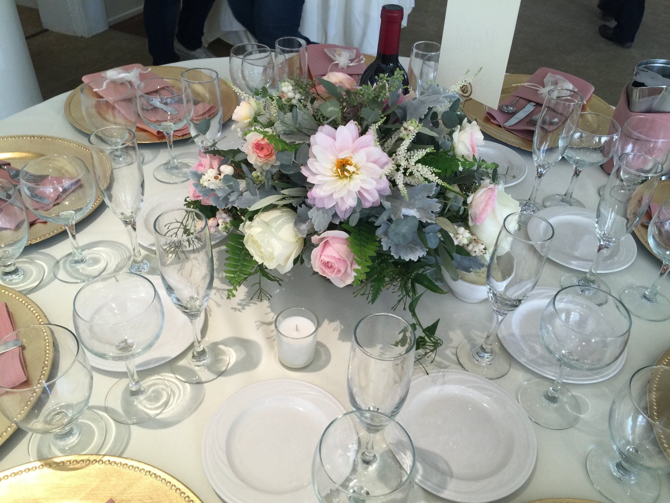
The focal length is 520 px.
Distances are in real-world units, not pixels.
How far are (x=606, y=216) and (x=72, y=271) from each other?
0.99 m

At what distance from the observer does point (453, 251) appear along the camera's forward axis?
80cm

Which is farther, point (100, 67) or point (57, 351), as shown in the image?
point (100, 67)

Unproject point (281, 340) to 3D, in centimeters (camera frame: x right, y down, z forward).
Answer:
(-8, 14, 79)

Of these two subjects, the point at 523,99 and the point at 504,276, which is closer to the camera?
the point at 504,276

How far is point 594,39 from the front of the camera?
4176mm

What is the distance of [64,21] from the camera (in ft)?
12.4

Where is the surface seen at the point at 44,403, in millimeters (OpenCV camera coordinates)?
(-359, 187, 638)

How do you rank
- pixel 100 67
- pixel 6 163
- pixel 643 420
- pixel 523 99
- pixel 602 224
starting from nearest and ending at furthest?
1. pixel 643 420
2. pixel 602 224
3. pixel 6 163
4. pixel 523 99
5. pixel 100 67

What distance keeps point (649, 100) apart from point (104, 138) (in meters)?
1.19

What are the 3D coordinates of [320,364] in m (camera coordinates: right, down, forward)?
(-0.02, 0.18, 0.83)

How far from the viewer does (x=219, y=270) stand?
981 millimetres

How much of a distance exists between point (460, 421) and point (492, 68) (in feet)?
2.26

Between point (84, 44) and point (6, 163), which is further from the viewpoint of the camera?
point (84, 44)

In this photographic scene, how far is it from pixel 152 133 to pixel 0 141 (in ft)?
1.12

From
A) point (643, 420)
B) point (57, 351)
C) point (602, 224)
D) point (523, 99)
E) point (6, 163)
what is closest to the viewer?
point (643, 420)

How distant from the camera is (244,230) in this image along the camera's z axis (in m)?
0.81

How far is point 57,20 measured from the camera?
12.4 ft

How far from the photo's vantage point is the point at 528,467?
0.68m

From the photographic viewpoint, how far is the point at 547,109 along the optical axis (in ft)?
3.54

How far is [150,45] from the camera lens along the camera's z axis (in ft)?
9.80

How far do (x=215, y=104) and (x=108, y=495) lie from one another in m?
0.77

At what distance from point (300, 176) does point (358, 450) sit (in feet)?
1.38
